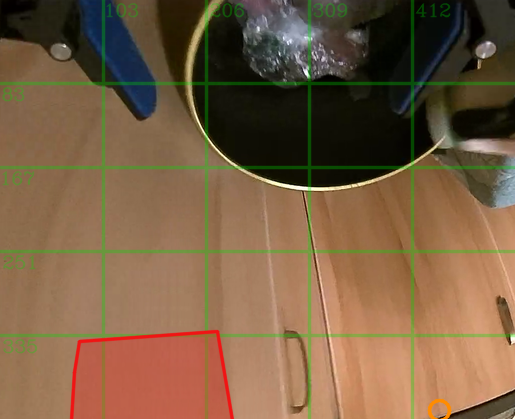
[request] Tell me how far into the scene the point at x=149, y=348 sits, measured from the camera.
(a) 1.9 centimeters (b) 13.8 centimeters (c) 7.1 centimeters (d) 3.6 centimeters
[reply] (b)
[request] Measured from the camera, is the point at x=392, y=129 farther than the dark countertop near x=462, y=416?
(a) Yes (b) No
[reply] (b)
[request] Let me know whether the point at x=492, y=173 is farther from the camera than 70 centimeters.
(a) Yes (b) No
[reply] (b)
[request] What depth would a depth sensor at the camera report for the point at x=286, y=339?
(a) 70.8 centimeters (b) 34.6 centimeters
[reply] (b)
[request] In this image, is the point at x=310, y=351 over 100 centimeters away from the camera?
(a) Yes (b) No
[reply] (b)
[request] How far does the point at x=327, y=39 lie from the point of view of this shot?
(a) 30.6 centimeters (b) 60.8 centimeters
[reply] (a)
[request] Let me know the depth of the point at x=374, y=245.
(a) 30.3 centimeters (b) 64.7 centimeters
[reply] (b)
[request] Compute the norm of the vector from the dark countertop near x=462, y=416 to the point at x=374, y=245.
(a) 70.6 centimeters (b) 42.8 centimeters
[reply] (b)
